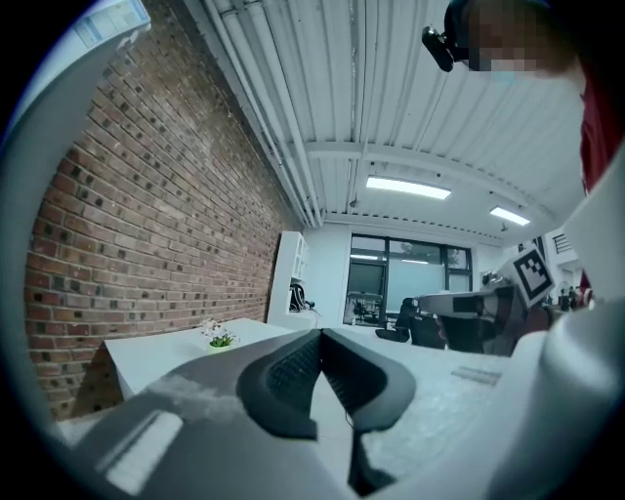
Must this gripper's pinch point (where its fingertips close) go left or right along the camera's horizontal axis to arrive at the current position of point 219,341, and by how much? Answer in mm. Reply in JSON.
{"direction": "left", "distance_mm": 443}

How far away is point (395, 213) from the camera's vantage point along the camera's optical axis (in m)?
2.794

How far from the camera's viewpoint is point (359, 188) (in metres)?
2.139

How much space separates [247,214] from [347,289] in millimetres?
2539

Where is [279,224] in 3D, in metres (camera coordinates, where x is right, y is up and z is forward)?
(-0.497, 0.411, 2.094)

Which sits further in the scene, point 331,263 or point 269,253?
point 331,263

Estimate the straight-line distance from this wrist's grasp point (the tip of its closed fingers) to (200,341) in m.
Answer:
0.969

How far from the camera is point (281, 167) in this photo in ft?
5.230

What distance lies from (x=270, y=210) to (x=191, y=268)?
3.857 feet

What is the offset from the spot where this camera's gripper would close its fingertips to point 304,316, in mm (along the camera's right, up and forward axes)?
(-132, -777, 1686)

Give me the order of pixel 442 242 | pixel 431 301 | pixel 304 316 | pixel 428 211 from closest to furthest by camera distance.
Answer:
pixel 431 301
pixel 304 316
pixel 428 211
pixel 442 242

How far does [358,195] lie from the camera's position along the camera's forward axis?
2.193 m

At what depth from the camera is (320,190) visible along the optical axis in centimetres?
255.4

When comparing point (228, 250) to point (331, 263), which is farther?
point (331, 263)

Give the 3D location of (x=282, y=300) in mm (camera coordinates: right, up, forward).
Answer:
(-400, -617, 1816)

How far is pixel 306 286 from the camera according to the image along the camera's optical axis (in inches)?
116.35

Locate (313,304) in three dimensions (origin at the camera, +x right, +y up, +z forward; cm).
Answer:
(0.1, -87.5, 239.6)

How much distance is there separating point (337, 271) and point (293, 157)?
86.97 inches

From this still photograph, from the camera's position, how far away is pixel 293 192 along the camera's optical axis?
210.8 cm

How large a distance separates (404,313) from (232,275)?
2.711m

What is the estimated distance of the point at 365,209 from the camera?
113.85 inches

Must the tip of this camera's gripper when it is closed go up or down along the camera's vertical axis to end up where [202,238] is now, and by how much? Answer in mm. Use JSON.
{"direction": "up", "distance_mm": 145}

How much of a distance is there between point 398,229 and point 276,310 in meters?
2.894

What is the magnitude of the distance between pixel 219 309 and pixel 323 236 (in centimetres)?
250.9

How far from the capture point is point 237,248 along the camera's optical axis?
1253 mm

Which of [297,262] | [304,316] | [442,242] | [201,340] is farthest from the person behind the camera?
[442,242]

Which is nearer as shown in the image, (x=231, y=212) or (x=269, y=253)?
(x=231, y=212)
